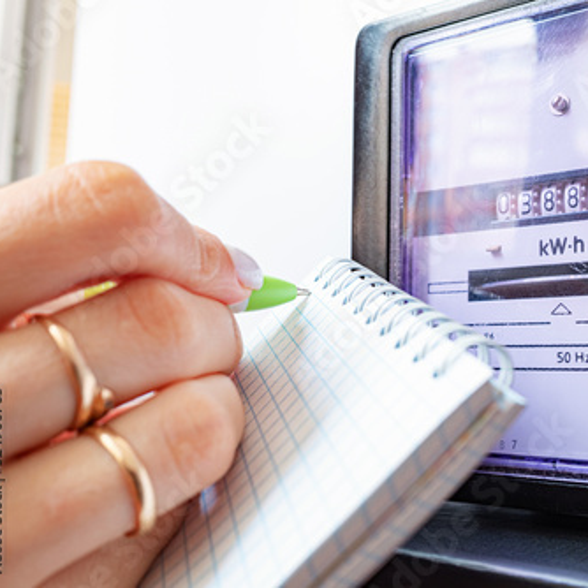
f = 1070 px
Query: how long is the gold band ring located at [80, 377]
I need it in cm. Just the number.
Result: 2.0
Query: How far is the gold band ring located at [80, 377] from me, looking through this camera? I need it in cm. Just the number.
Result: 18.9
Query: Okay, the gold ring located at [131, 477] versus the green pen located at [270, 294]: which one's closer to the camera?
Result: gold ring
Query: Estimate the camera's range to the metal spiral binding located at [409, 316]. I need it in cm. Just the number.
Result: 20.2
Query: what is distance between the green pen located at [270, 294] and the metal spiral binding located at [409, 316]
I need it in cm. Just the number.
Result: 4.3
